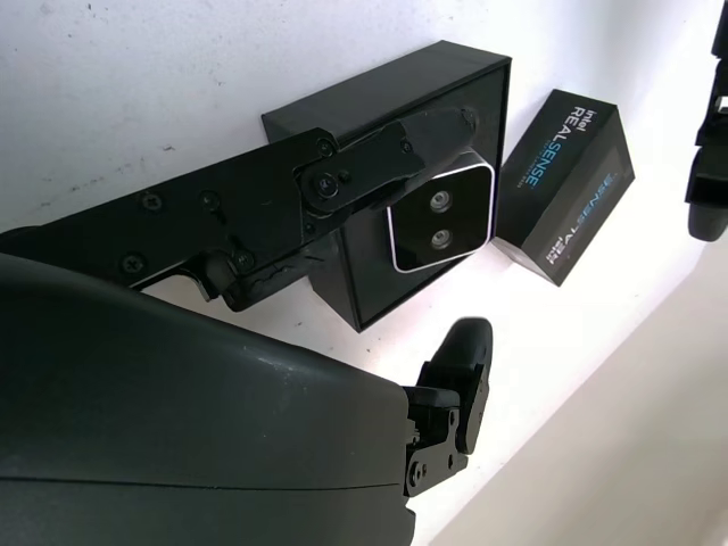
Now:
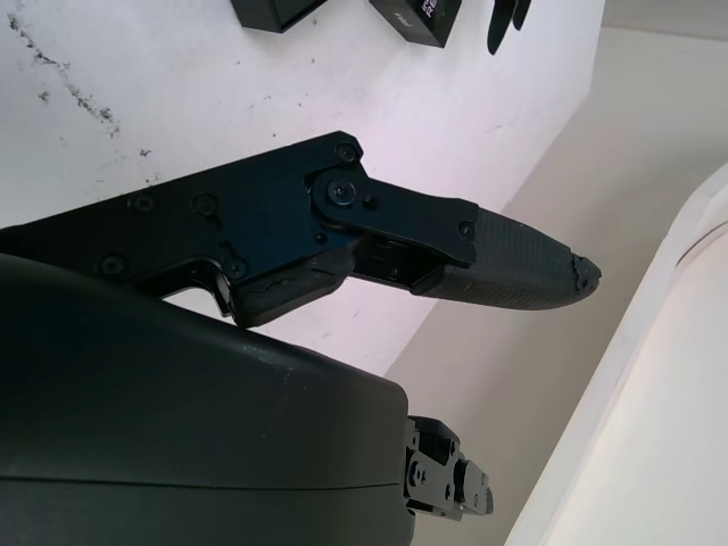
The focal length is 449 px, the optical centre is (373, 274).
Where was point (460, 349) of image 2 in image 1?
[494, 519]
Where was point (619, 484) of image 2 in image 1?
out of view
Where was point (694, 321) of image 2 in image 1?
out of view
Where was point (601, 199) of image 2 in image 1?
[686, 375]
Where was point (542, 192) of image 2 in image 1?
[616, 350]
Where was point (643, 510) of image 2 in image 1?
out of view
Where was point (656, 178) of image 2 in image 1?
out of view
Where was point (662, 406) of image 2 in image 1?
out of view
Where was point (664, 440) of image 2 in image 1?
out of view
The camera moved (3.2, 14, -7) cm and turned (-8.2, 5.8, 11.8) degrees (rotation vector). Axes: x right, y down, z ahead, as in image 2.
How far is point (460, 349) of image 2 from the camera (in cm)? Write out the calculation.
Same point in image 1: (494, 519)
Lens distortion: small
Without the rotation = (494, 519) rotated by (8.2, -5.8, -11.8) degrees = (478, 414)
Disparity in y = 414 − 349 = 65 px
Pixels from centre = 414 − 274 = 140 px
Depth = (focal length × move down − pixels from centre × move ahead) ÷ disparity = (449 × 14 − 140 × (-7)) ÷ 65 = (6286 − (-980)) ÷ 65 = 7266 ÷ 65 = 111.8 cm
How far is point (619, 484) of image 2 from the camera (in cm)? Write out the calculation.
Same point in image 1: out of view, so can't triangulate
Depth ≈ 86.2 cm
